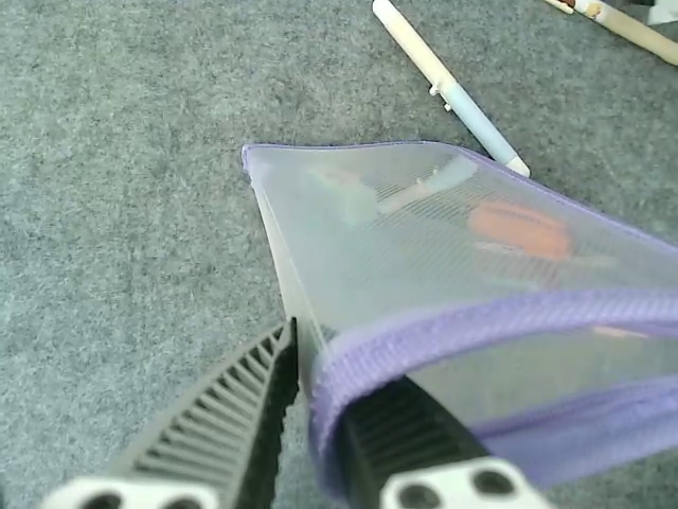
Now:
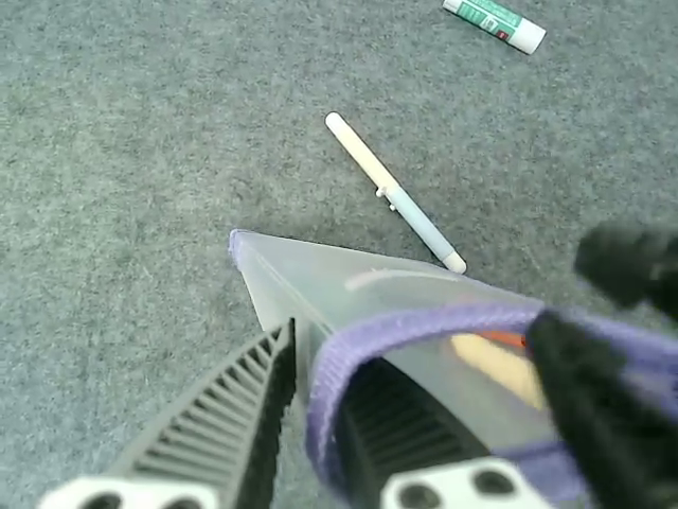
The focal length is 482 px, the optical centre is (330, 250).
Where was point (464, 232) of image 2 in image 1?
[528, 135]
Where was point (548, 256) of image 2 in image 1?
[623, 160]
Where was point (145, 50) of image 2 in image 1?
out of view
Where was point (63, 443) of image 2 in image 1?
[115, 355]
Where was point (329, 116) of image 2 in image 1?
[377, 1]
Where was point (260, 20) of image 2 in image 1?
out of view
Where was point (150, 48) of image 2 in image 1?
out of view
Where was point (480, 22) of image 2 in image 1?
out of view
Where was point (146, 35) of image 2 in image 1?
out of view
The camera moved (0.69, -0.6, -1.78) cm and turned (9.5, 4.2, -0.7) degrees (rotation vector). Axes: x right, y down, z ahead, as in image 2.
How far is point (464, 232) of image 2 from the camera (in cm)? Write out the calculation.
Same point in image 1: (528, 135)
Lens distortion: small
With the camera's turn undone = (528, 135) rotated by (-9.5, -4.2, 0.7) degrees = (484, 221)
Parallax in x = 484 − 464 = 20 px
Pixels from centre = 484 − 330 = 154 px
Depth = (focal length × move right − pixels from centre × move ahead) / parallax = (482 × 0.69 − 154 × (-1.78)) / 20 = (332.58 − (-274.12)) / 20 = 606.7 / 20 = 30.3 cm
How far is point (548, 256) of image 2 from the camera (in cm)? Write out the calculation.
Same point in image 1: (623, 160)
Lens distortion: small
With the camera's turn undone = (623, 160) rotated by (-9.5, -4.2, 0.7) degrees = (573, 246)
Parallax in x = 573 − 548 = 25 px
Pixels from centre = 573 − 330 = 243 px
Depth = (focal length × move right − pixels from centre × move ahead) / parallax = (482 × 0.69 − 243 × (-1.78)) / 25 = (332.58 − (-432.54)) / 25 = 765.12 / 25 = 30.6 cm
